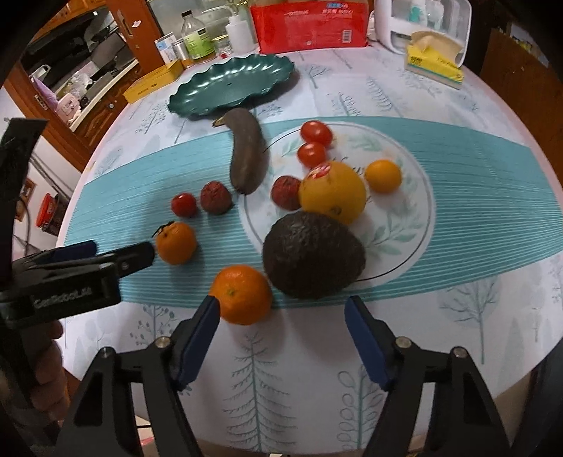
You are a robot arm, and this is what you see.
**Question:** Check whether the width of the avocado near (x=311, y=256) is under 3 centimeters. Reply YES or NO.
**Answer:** NO

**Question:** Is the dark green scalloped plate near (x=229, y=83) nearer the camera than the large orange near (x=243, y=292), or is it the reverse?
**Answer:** large orange

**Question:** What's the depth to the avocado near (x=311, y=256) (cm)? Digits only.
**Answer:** 12.7

